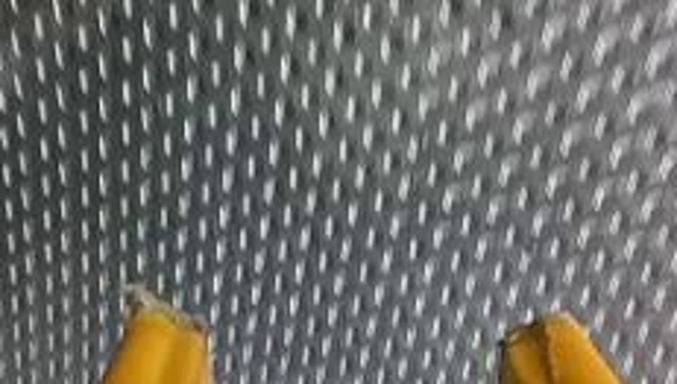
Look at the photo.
The additional distance from the camera to the surface at x=54, y=362, beyond the surface at x=256, y=98, is 11.5 cm.
The distance from the camera to the surface at x=165, y=203 comes out to 42.2 cm.
The surface at x=534, y=274 is at a depth of 39.6 cm.
The depth of the surface at x=669, y=13 is 32.4 cm.
In this image, the depth of the surface at x=27, y=247 is roughly 45.4 cm.
